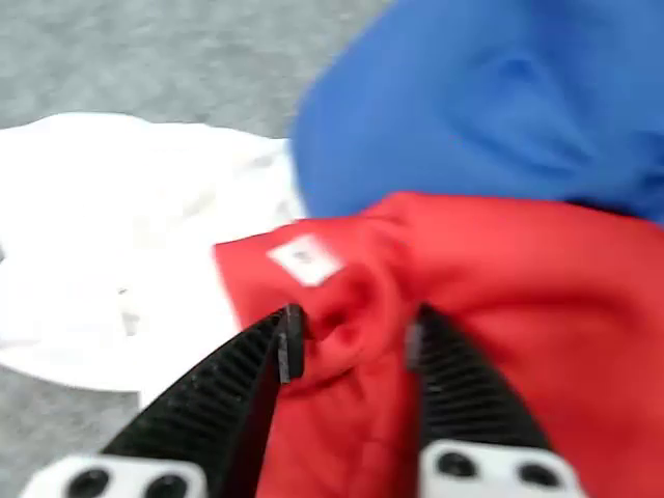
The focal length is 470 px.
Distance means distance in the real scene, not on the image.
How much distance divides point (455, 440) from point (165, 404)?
5.5 cm

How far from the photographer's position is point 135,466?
0.07 m

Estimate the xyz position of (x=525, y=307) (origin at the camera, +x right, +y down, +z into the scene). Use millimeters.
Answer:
(57, 18, 131)

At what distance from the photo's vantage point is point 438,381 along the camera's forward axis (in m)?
0.10

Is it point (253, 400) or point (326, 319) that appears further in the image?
point (326, 319)

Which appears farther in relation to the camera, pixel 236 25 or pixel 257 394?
pixel 236 25

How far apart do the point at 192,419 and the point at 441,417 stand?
4.6 centimetres

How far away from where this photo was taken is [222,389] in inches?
3.87

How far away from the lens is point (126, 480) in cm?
7.1

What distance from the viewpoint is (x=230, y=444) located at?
0.276 ft

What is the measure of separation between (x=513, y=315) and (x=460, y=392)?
4.7 cm

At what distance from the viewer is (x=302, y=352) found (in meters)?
0.12

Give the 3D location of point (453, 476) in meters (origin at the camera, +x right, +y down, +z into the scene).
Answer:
(0.021, 0.036, 0.073)

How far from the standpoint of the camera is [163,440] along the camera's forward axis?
0.276 ft

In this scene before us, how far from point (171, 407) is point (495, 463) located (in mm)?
59

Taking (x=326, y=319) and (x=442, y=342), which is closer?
(x=442, y=342)

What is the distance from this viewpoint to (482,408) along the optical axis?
3.52 inches
